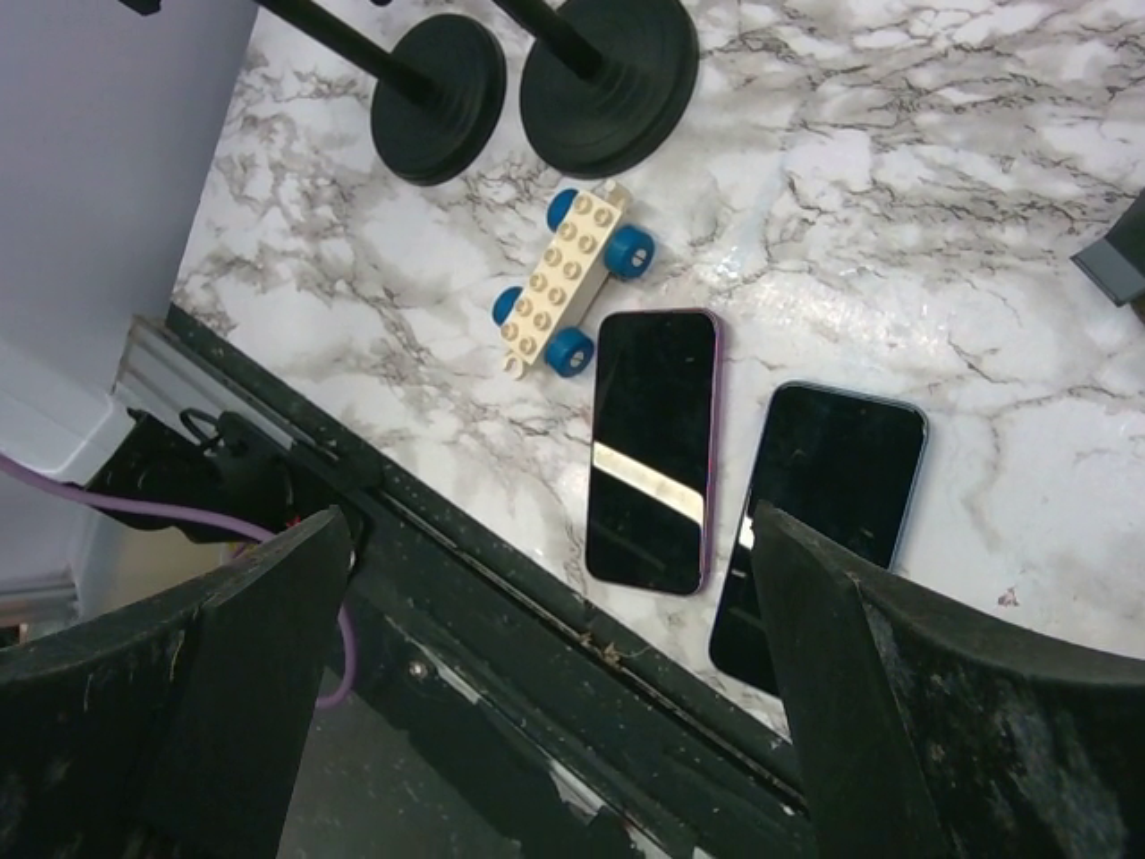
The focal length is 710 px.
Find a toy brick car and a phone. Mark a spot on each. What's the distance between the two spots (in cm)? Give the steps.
Toy brick car: at (594, 242), depth ≈ 37.1 cm
Phone: at (657, 358), depth ≈ 36.8 cm
Offset across the image ≈ 7.0 cm
Depth offset = 37.1 − 36.8 = 0.3 cm
Total distance = √(offset across the image² + depth offset²) = √(7.0² + 0.3²) = 7.0 cm
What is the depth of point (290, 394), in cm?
55.2
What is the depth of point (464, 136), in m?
0.446
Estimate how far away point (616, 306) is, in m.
0.394
